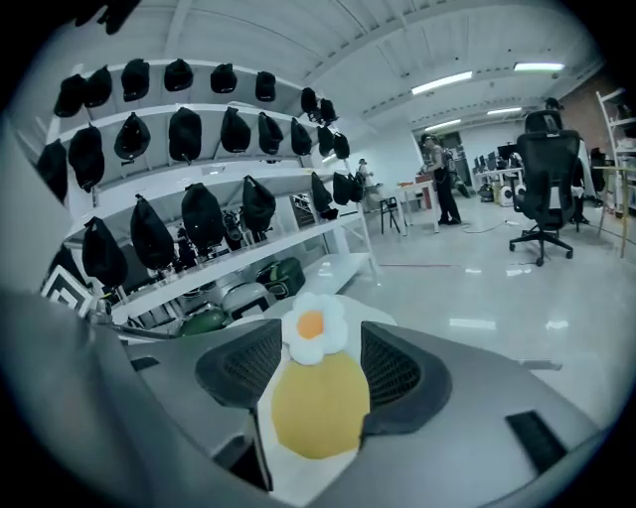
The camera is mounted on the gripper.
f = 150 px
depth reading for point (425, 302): 0.84m
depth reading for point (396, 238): 2.23m
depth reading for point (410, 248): 1.71m
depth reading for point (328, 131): 0.99m
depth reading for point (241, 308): 0.80m
